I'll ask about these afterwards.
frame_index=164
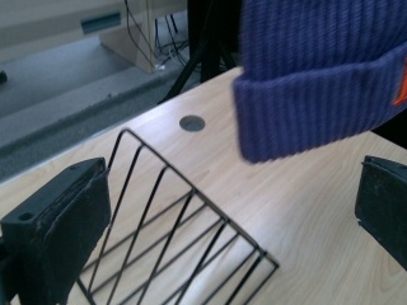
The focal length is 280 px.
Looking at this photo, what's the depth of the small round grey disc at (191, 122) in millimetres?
about 527 mm
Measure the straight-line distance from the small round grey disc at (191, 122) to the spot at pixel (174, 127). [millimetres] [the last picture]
about 36 mm
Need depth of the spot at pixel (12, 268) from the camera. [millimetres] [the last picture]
about 58 mm
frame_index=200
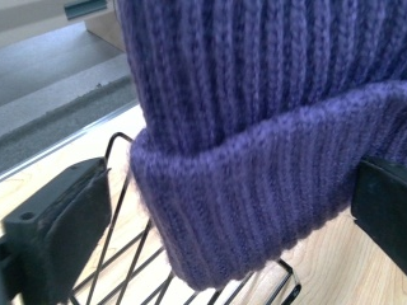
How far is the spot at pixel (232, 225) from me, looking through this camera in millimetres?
about 90 mm
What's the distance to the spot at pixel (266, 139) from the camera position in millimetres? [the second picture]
about 77 mm
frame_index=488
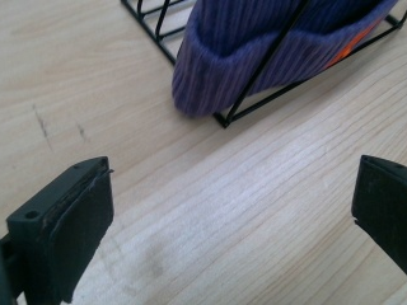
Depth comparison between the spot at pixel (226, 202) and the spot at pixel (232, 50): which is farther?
the spot at pixel (226, 202)
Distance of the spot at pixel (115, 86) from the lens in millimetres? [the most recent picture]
about 198 mm
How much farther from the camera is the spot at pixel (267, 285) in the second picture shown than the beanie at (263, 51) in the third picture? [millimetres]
160 mm
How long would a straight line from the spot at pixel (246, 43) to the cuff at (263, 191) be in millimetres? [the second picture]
about 45 mm
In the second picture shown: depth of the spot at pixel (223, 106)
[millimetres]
about 73 mm
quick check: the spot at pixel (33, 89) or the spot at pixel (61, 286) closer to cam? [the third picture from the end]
the spot at pixel (61, 286)
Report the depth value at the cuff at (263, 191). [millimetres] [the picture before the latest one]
about 88 mm
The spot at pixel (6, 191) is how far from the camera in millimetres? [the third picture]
about 160 mm
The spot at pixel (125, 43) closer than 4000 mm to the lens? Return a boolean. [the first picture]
true
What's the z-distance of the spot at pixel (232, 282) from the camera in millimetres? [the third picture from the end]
about 327 mm
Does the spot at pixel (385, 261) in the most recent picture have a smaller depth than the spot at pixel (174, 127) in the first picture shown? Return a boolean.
true
